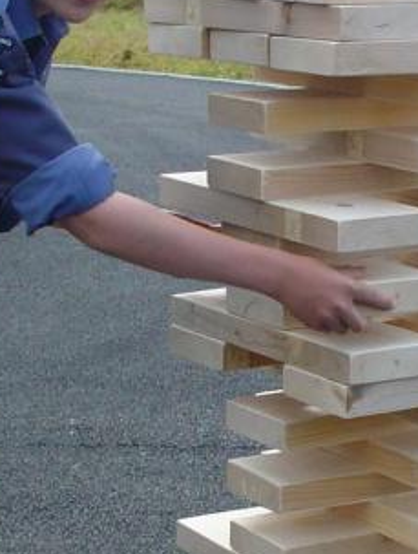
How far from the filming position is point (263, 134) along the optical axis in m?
3.31

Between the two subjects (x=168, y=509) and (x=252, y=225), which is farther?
(x=168, y=509)

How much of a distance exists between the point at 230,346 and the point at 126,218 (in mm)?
576

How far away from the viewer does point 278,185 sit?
3.24 meters

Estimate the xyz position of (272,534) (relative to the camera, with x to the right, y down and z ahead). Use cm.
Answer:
(13, 51, 345)

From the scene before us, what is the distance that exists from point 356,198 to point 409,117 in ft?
0.63

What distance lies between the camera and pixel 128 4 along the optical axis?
26.5 meters

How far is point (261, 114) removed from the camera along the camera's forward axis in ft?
10.8

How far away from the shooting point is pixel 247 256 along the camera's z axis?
120 inches

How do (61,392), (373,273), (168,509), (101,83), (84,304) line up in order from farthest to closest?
1. (101,83)
2. (84,304)
3. (61,392)
4. (168,509)
5. (373,273)

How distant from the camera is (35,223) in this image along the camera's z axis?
9.51 feet

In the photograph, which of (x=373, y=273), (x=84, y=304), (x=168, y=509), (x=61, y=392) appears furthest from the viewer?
(x=84, y=304)

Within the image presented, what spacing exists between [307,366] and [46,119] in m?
0.70

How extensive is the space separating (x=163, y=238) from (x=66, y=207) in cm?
19

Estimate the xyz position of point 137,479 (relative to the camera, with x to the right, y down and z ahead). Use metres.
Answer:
(-0.24, 0.70, 5.95)

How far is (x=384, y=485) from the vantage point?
3476 mm

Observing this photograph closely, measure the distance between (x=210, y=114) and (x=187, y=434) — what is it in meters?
3.07

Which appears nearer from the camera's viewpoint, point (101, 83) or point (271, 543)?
point (271, 543)

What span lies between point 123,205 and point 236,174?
0.40 meters

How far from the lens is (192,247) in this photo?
118 inches

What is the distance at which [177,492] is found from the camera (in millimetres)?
5809

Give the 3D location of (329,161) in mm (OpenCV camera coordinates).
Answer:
(230, -219, 3329)
